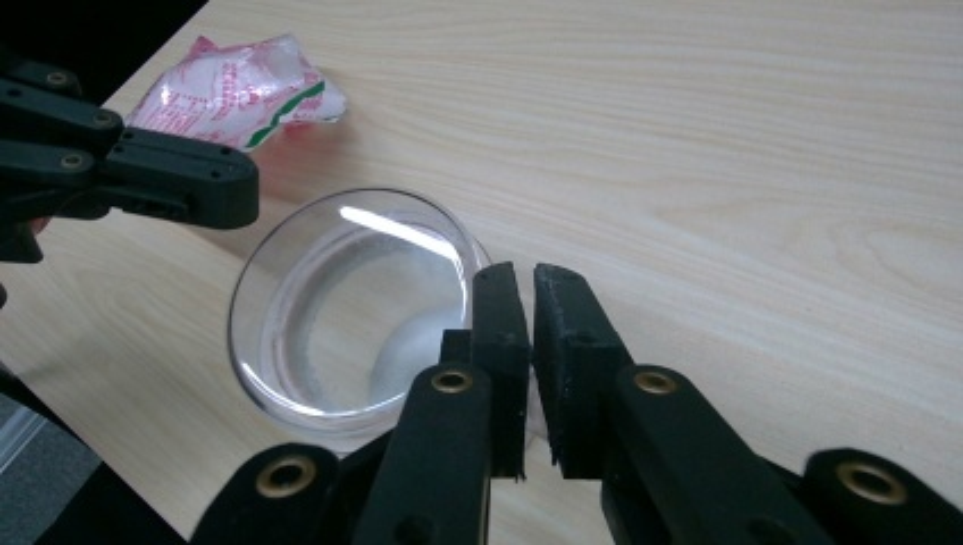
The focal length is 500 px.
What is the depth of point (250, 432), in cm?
25.0
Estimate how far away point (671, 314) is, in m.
0.222
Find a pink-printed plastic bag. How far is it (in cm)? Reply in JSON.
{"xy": [241, 89], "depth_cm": 32.4}
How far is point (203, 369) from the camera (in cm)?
27.7
